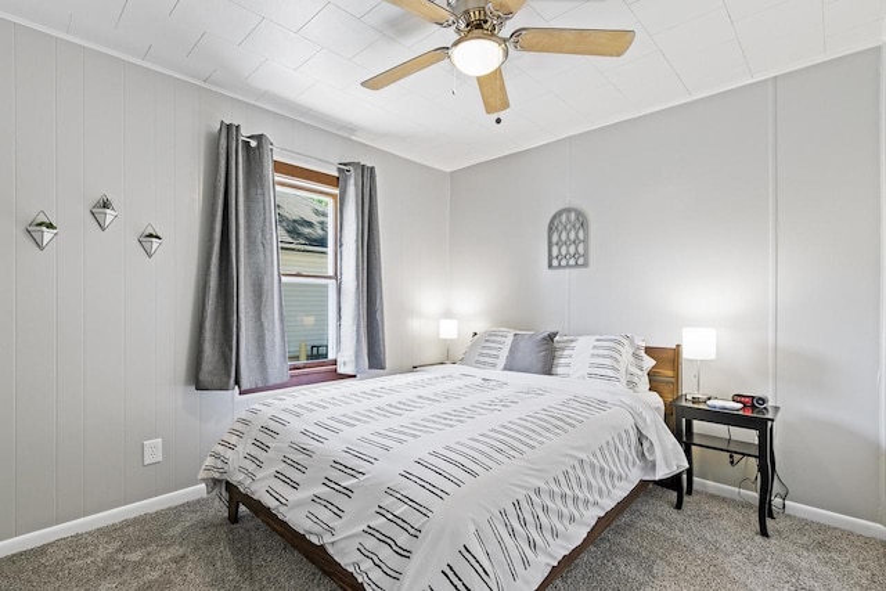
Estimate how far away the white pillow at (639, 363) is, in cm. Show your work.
Endpoints: (640, 337), (641, 391)
True size ≈ 36.2 cm
Size in the image = sqrt((641 - 640)^2 + (391 - 337)^2) = 54 px
Focal length ≈ 430 px
Distance = focal length * true size / size in the image = 430 * 36.2 / 54 = 288.3 cm
